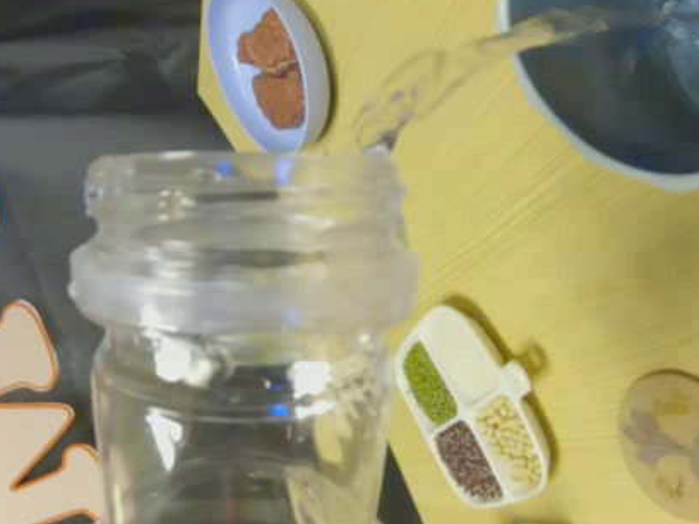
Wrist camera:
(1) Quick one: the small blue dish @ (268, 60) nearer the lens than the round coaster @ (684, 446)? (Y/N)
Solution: N.
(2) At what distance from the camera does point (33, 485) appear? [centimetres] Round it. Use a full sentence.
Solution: From the lens, point (33, 485) is about 56 centimetres away.
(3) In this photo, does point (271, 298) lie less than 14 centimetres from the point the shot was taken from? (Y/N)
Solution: Y.
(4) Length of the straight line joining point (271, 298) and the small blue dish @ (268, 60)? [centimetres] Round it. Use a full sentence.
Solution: As the crow flies, point (271, 298) to the small blue dish @ (268, 60) is 46 centimetres.
